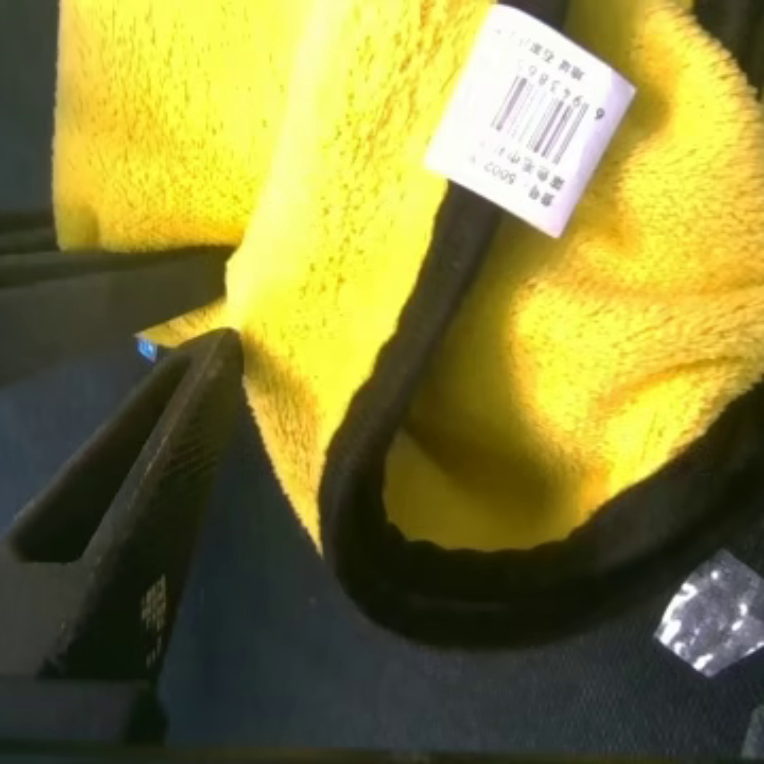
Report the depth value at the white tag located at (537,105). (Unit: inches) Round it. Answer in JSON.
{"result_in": 4}
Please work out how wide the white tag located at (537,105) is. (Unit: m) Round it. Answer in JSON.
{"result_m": 0.02}
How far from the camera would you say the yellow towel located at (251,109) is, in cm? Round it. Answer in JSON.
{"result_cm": 13}
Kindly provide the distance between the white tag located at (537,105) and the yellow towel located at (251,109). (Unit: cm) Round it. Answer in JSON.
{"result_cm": 6}
